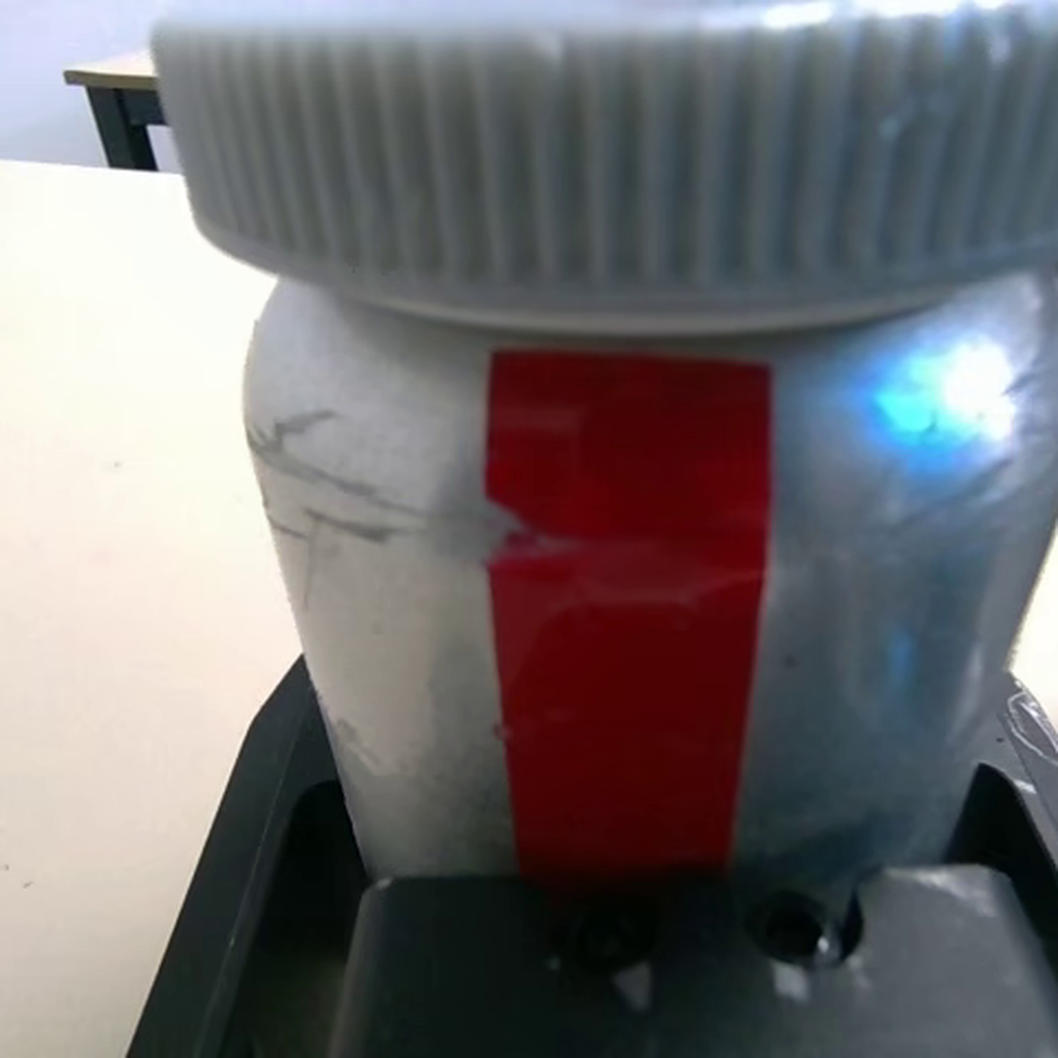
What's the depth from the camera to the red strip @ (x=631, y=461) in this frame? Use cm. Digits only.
5.0
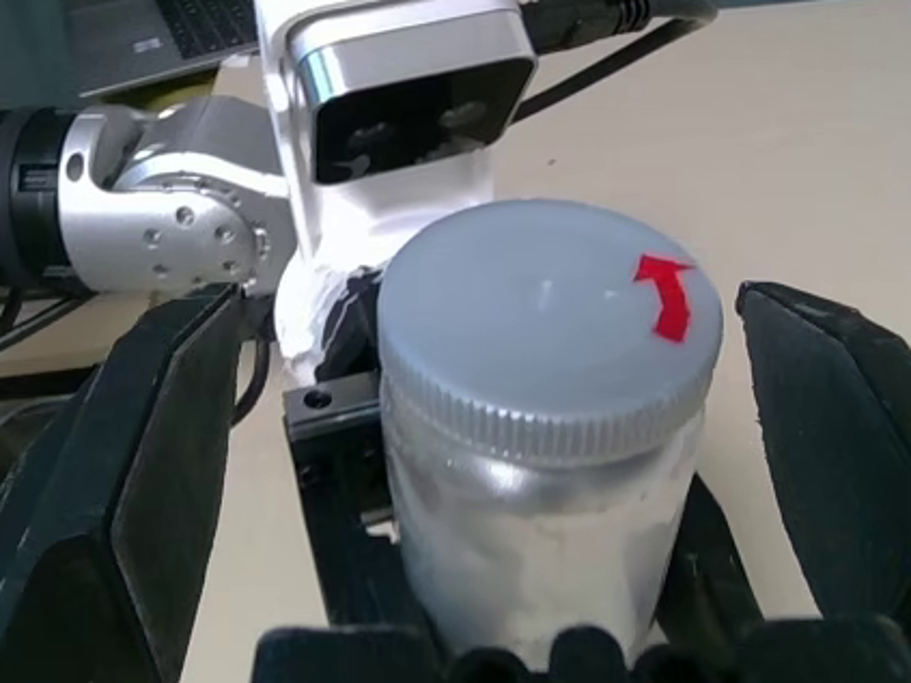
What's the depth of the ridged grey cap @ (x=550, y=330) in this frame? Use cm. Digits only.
10.4
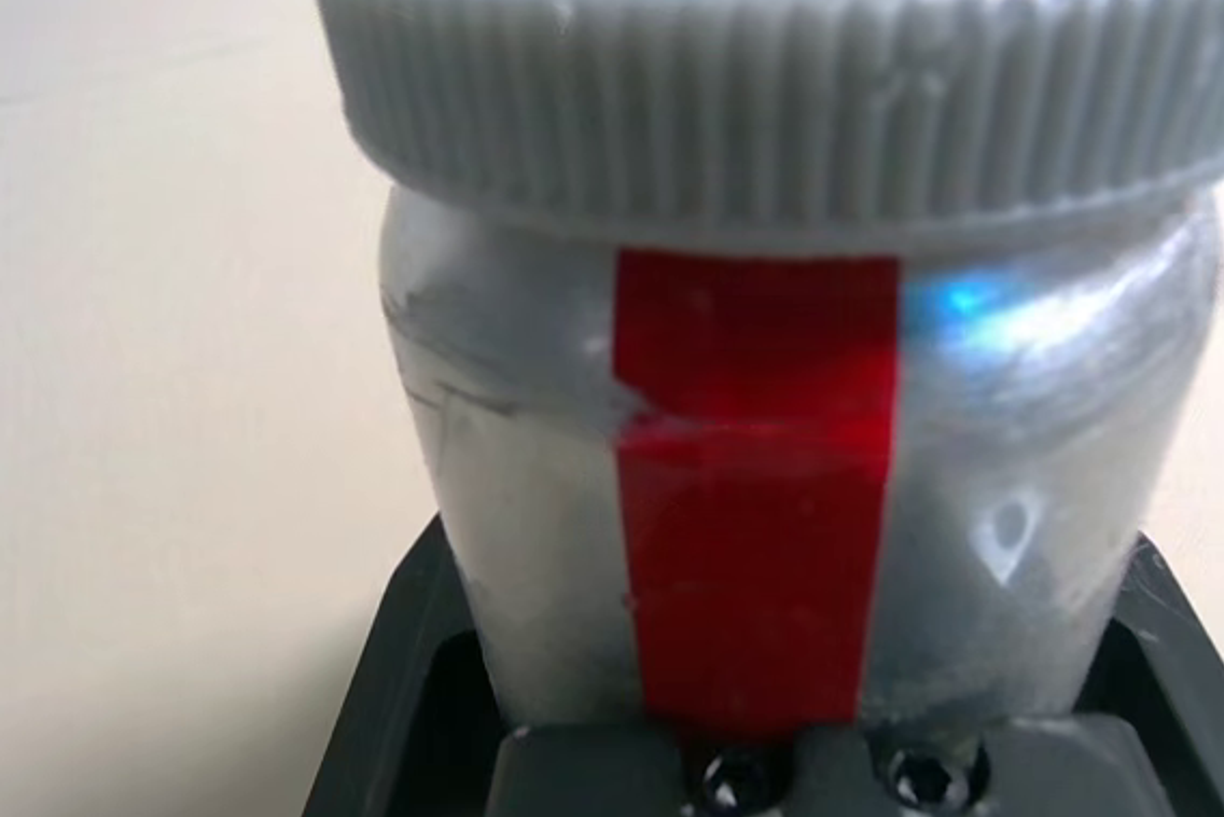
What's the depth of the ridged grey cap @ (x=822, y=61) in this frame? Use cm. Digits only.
4.3
